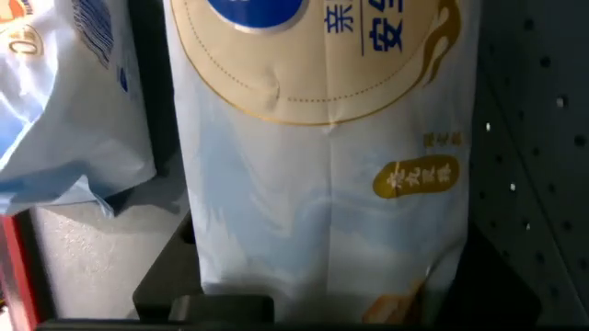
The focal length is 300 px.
[request] Now determine: the surface at (539, 74) or the flat pack located at (68, 101), which is farther from the camera?
[reply] The surface at (539, 74).
[request] Let me know the depth of the surface at (516, 142). Answer in centimeters.
[reply] Around 20.0 centimeters.
[request] how far the surface at (123, 119) from the flat pack located at (68, 101)
Answer in centimeters.
[reply] Around 3.3 centimeters.
[request] depth from camera for the surface at (115, 28)
Answer in centimeters.
[reply] Around 12.8 centimeters.
[request] How much distance separates the camera from the surface at (563, 106) in centimeters?
[reply] Around 17.0 centimeters.
[request] From the surface at (537, 54), how far is the surface at (115, 28) in centimeters?
[reply] Around 22.2 centimeters.
[request] Is the gap between the camera and the surface at (521, 180) smaller than 10 centimeters? Write 1 for yes and 0 for no.
[reply] 0
